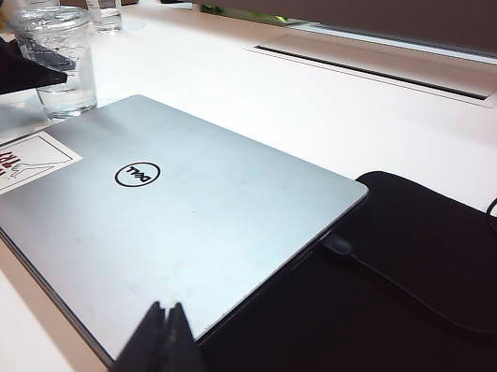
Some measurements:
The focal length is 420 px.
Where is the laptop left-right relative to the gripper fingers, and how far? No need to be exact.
I need to move sideways to line up with the laptop, and the move is 6 cm left.
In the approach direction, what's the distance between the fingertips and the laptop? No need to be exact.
The laptop lies ahead of the gripper tips, along the gripper axis, by 21 cm.
